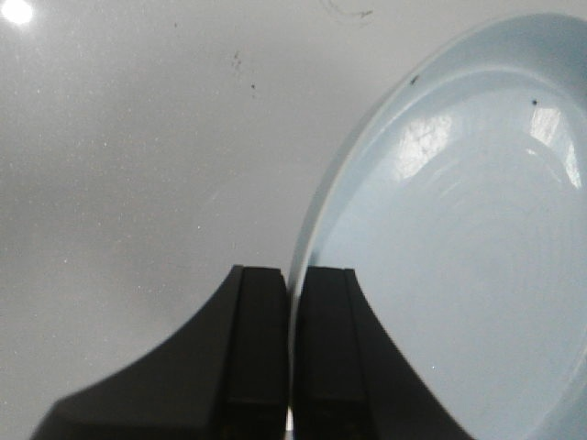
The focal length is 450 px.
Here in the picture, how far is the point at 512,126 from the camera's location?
0.154 metres

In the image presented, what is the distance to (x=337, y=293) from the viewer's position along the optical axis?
0.104 metres

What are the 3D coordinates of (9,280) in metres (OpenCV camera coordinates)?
(-0.132, 0.037, 0.210)

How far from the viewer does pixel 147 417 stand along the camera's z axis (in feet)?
0.208

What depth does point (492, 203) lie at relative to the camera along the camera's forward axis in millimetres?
156

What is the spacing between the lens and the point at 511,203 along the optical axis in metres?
0.159

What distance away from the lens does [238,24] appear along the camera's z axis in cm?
26.0

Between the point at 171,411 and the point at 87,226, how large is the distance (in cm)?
18.0

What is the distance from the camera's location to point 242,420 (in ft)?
0.238

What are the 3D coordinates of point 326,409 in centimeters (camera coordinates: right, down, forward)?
(0.5, 3.4, 7.2)

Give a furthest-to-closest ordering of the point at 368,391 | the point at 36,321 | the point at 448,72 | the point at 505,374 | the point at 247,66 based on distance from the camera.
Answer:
the point at 247,66 → the point at 36,321 → the point at 505,374 → the point at 448,72 → the point at 368,391

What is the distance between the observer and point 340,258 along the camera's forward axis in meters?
0.137

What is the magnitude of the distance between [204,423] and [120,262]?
18.1 centimetres

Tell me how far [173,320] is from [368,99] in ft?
0.569

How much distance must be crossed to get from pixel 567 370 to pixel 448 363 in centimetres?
6.5

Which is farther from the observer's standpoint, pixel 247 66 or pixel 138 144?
pixel 247 66

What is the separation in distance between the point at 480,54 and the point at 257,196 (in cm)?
14.3

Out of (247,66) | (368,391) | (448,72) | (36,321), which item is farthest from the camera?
(247,66)

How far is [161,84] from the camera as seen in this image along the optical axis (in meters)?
0.242

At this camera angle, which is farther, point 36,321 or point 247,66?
point 247,66

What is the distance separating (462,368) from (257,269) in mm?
97

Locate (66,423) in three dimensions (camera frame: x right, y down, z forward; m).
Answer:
(-0.031, 0.031, 0.062)

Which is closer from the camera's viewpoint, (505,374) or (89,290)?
(505,374)
